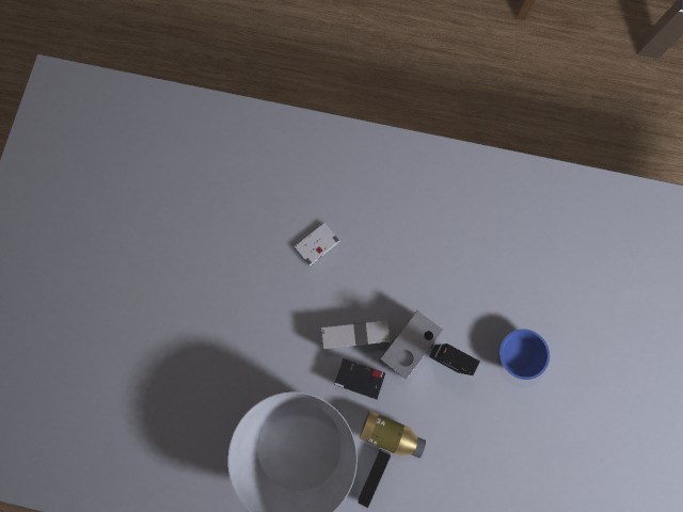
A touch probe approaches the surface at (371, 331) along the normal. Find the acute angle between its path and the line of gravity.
0°

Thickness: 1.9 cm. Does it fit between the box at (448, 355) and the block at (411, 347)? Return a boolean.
false

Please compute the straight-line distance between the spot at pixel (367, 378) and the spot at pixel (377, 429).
8.2 cm

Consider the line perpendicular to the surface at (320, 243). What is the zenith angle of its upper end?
0°

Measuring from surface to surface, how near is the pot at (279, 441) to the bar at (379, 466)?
4.6 cm

